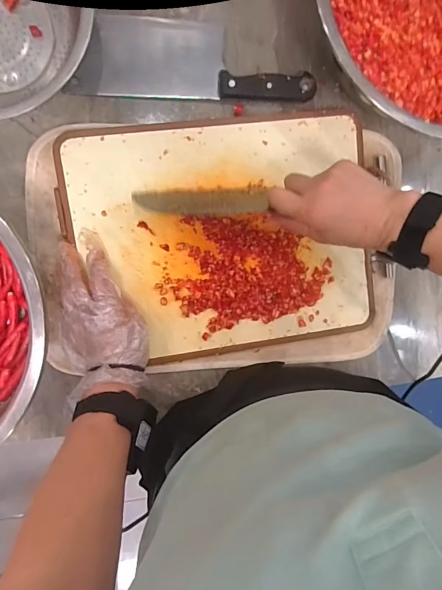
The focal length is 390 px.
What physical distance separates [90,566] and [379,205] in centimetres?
35.8

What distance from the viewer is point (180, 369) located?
483 millimetres

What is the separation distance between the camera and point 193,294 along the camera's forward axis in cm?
44.9

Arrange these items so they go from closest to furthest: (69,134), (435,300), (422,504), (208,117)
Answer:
(422,504), (69,134), (208,117), (435,300)

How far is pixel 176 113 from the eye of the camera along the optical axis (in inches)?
17.64

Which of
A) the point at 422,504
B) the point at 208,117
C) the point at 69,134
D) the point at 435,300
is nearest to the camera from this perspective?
the point at 422,504

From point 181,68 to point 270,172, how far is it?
0.495 ft

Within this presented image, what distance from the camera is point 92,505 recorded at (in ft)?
0.929

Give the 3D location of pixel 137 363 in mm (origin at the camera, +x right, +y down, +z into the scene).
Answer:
(-89, 72, 419)

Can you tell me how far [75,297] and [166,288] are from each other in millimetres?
98

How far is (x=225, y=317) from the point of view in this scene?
0.456 meters

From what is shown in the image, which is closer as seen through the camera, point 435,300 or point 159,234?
point 159,234

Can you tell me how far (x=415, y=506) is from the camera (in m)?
0.154

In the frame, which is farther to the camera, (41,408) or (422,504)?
(41,408)

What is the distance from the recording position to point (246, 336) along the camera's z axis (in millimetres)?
470

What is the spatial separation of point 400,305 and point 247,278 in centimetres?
21.4

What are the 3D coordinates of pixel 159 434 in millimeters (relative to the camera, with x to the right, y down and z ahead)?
(-67, 153, 433)

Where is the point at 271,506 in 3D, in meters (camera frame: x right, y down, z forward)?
(0.022, 0.092, 0.171)

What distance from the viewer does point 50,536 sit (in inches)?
10.11

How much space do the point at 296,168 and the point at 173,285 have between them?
0.196 metres

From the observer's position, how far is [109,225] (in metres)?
0.433

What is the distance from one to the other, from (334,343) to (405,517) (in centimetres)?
35.7

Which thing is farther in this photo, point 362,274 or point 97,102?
point 362,274
